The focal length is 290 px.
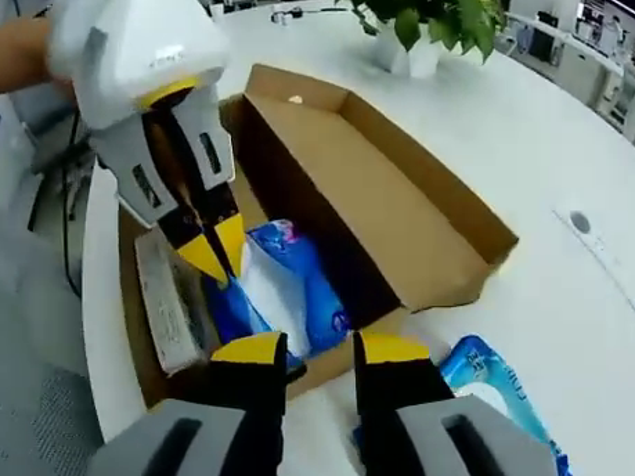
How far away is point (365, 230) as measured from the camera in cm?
19.0

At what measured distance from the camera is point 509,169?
34.5 cm

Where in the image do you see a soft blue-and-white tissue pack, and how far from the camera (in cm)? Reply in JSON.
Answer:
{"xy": [291, 280], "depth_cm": 20.3}

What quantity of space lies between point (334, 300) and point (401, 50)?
51.9 centimetres

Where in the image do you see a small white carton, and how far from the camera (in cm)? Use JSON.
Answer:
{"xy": [166, 300], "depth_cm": 18.0}

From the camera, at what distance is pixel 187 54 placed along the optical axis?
8.1cm

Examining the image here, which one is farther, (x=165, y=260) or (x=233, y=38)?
(x=233, y=38)

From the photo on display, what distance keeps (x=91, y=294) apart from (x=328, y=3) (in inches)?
61.11

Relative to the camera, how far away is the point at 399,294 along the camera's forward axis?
155 millimetres

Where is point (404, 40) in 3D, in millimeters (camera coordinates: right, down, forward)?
(144, -317, 380)

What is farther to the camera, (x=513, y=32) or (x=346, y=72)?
(x=513, y=32)

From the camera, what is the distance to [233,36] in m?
0.77

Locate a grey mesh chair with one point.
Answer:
(0, 363)

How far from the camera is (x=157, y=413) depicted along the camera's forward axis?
56 millimetres

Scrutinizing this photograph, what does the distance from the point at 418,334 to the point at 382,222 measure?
0.10m

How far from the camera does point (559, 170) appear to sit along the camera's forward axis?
34.3cm

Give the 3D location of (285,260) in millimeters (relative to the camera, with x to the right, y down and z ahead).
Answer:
(-23, 17, 213)

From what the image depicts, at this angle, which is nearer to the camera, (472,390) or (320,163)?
(472,390)

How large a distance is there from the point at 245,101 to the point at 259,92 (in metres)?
0.03

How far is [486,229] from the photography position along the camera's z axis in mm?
245

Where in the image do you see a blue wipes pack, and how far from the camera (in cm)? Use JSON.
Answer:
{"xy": [498, 397], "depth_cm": 15.6}
